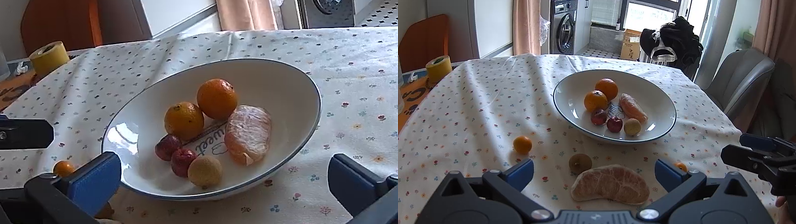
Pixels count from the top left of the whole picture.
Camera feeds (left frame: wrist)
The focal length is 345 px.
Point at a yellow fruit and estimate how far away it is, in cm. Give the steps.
Location: (205, 171)
Endpoints: (188, 172), (222, 172)
Size in the image = 222 − 188 = 34 px
Physical size ≈ 2.8 cm
Depth = focal length × physical size ÷ size in the image = 345 × 2.8 ÷ 34 = 28.4 cm
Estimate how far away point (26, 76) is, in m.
0.688
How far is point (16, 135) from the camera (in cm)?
17.8
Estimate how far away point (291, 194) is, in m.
0.253
